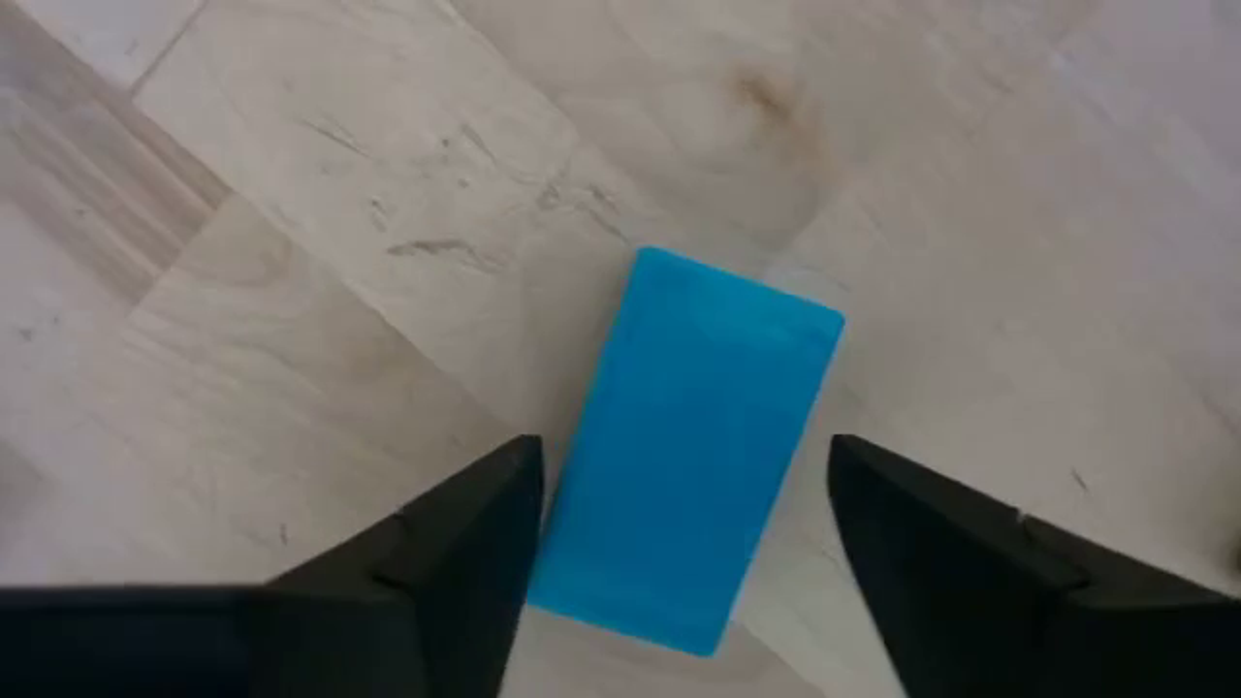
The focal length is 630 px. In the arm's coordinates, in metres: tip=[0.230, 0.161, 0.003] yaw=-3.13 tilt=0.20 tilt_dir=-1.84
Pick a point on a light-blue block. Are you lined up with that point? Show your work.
Light-blue block: pixel (683, 450)
Going straight down, the gripper lands at: (683, 459)
Gap right in the picture ≈ -0.001 m
Gap up in the picture ≈ 0.004 m
Picture right, in the arm's axes = (cos(yaw), sin(yaw)) = (cos(-3.13), sin(-3.13)) = (-1.000, -0.012)
Picture up, in the arm's axes = (-sin(yaw), cos(yaw)) = (0.012, -1.000)
Move = gap right · picture right + gap up · picture up = -0.001 · (-1.000, -0.012) + 0.004 · (0.012, -1.000) = (0.001, -0.004) m
Goal = tip + move = (0.230, 0.161) + (0.001, -0.004) = (0.231, 0.157) m
Distance to move = √(0.001² + (-0.004)²) = 0.004 m
Lined up (within 0.02 m)? 0.004 < 0.02, so yes
